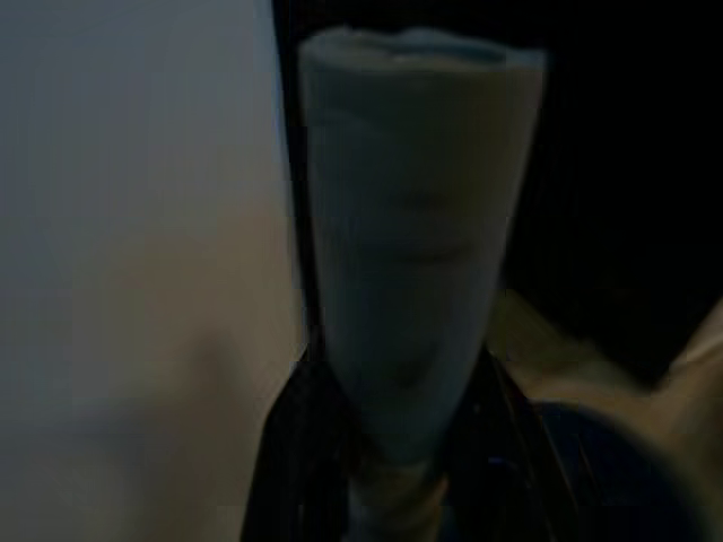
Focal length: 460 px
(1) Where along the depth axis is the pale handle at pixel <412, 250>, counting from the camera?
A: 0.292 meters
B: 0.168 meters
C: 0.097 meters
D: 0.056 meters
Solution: D
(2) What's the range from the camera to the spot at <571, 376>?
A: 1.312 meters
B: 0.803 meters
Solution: B
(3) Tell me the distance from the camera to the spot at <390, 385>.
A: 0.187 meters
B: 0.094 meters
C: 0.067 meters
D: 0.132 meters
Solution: C
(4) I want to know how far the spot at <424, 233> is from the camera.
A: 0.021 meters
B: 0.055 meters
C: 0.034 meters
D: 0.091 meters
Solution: B
